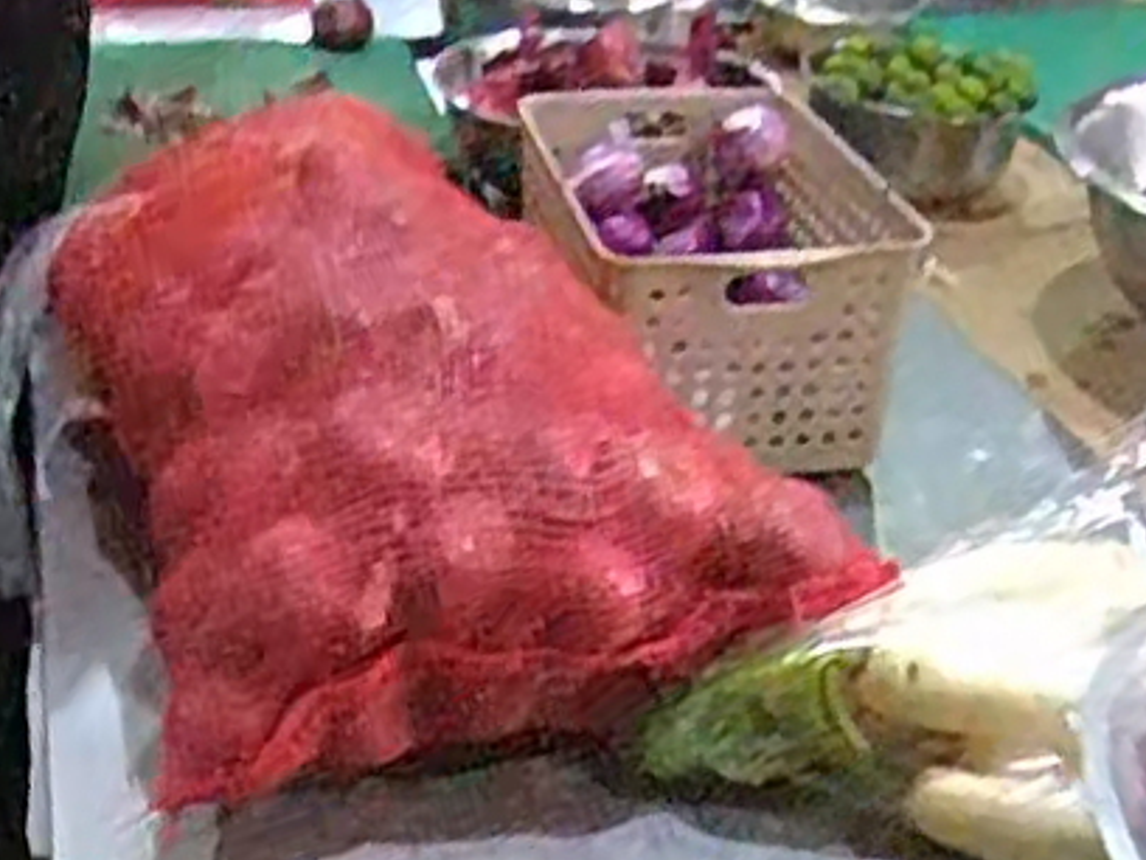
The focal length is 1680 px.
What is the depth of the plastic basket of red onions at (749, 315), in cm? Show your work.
Edge pixels: (524, 100), (878, 446)
Physical size ≈ 29.6 cm
Size in the image = √((878 − 524)² + (446 − 100)²) = 495 px
Distance = focal length × physical size ÷ size in the image = 1680 × 29.6 ÷ 495 = 100.5 cm
